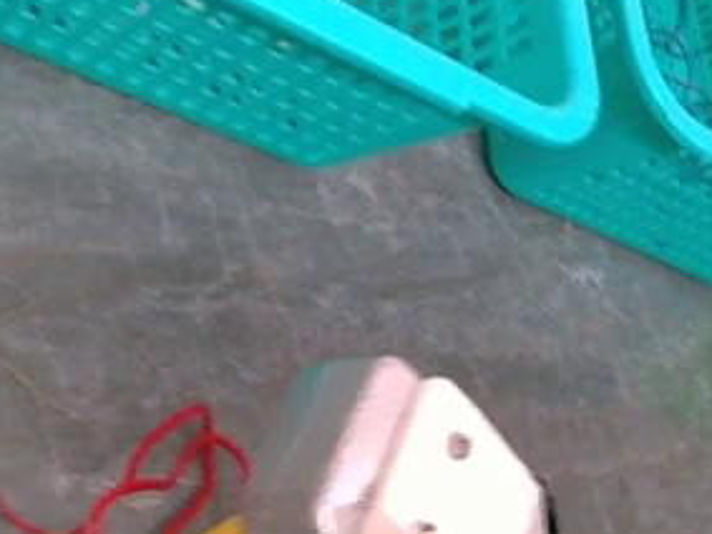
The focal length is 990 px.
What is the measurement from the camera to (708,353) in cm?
53.2

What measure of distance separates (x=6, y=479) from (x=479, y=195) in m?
0.258

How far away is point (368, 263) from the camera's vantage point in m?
0.389

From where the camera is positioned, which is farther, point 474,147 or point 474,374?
point 474,147

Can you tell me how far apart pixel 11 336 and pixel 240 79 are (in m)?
0.107

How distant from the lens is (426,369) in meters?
0.388

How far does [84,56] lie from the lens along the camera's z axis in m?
0.311

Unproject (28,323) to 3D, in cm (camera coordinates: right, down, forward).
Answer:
(-9.7, 1.7, 28.5)

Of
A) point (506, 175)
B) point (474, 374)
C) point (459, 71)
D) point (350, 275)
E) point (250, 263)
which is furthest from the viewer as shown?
point (506, 175)

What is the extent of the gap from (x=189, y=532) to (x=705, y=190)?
26.2 cm

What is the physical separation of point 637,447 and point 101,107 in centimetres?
28.4

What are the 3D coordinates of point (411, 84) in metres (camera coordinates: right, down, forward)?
(0.015, -0.050, 0.274)

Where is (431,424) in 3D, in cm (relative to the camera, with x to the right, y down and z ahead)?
(1.4, 3.0, 18.7)

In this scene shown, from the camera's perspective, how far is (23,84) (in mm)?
315

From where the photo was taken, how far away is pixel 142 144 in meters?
0.338

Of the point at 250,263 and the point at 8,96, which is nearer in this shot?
the point at 8,96

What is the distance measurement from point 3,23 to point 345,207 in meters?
0.151

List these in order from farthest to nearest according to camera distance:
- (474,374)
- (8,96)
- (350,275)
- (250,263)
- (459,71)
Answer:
1. (474,374)
2. (350,275)
3. (250,263)
4. (8,96)
5. (459,71)

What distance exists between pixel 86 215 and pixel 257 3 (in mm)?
104

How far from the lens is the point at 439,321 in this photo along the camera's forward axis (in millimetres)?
404

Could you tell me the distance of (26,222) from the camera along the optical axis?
0.974 feet

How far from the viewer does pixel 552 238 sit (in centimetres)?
47.8
